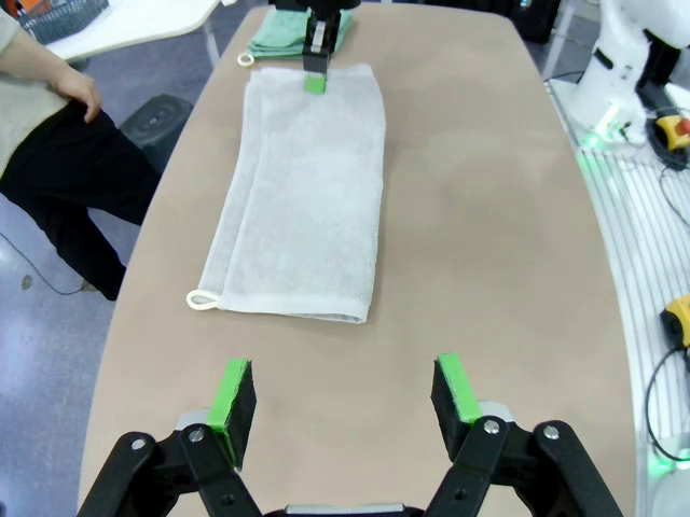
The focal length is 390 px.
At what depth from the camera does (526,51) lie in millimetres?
642

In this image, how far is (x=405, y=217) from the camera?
44.7 cm

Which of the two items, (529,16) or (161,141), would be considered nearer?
(161,141)

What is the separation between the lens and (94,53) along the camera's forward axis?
2.444 ft

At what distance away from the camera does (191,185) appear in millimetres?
483

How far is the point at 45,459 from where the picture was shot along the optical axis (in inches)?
40.55

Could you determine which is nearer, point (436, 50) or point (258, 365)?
point (258, 365)

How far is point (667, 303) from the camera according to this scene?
1.722ft

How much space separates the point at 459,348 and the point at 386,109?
359mm

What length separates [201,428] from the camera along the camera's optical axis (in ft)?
0.308

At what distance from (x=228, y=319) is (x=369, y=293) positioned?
0.149m

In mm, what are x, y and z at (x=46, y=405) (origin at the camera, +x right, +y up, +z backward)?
(-1145, -541, -1129)

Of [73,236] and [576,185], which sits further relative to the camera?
[73,236]

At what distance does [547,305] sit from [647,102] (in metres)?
0.829

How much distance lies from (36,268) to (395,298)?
5.862 ft

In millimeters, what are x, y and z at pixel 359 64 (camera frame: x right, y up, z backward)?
(27, 342, -603)

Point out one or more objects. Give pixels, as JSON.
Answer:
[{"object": "dark mesh basket", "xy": [68, 16]}]

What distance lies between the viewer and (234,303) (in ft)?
1.305
